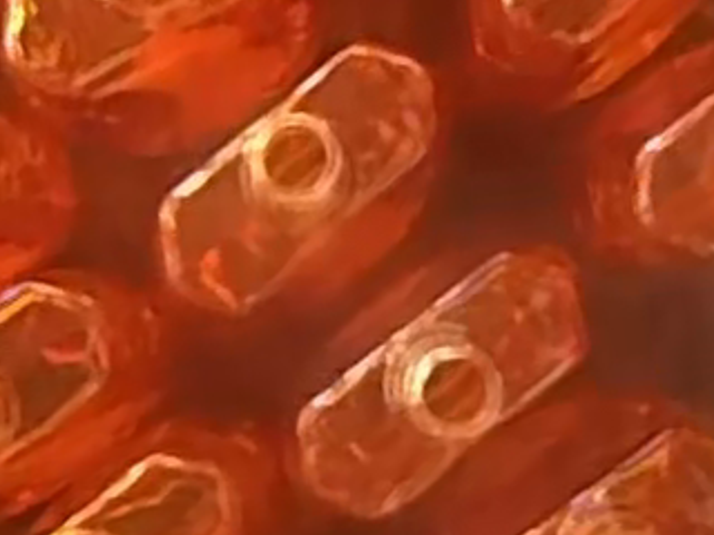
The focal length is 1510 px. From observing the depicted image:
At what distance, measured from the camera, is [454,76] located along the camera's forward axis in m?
0.544

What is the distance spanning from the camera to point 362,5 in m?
0.577

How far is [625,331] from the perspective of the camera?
596mm

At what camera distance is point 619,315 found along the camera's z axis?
59.8 cm

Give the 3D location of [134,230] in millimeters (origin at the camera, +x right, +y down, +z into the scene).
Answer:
(-85, -14, 577)

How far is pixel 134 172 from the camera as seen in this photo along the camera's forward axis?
1.878 ft

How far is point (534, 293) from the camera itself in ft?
1.526

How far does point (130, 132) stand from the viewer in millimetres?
563

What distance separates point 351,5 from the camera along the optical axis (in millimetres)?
575

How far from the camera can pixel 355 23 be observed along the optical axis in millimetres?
577
